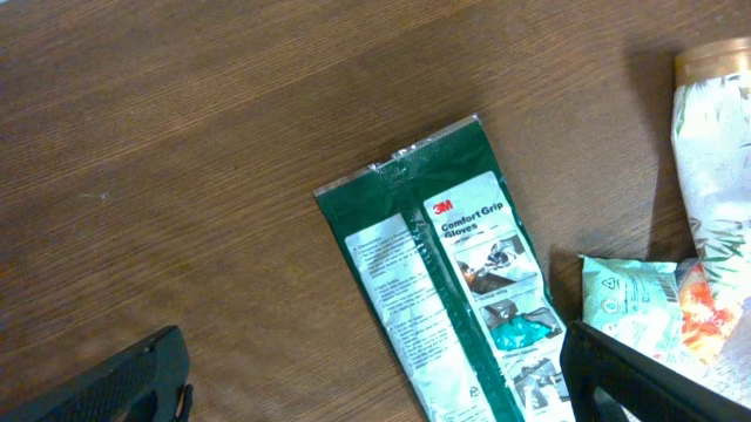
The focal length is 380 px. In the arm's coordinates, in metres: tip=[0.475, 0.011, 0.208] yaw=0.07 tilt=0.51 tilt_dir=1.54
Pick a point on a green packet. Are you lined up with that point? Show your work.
Green packet: pixel (428, 230)
Where the gripper would land: (359, 267)
Offset right in the image ≈ 0.054 m
Offset up in the image ≈ 0.031 m
Image right, in the arm's axes = (cos(yaw), sin(yaw)) = (cos(0.07), sin(0.07)) = (0.998, 0.070)
Image up, in the arm's axes = (-sin(yaw), cos(yaw)) = (-0.070, 0.998)
Move = offset right × image right + offset up × image up = 0.054 × (0.998, 0.070) + 0.031 × (-0.070, 0.998) = (0.052, 0.035) m
Goal = tip + move = (0.475, 0.011) + (0.052, 0.035) = (0.527, 0.046) m
Length of the move = √(0.052² + 0.035²) = 0.063 m
Lined up (within 0.02 m)? 0.063 ≥ 0.02, so no
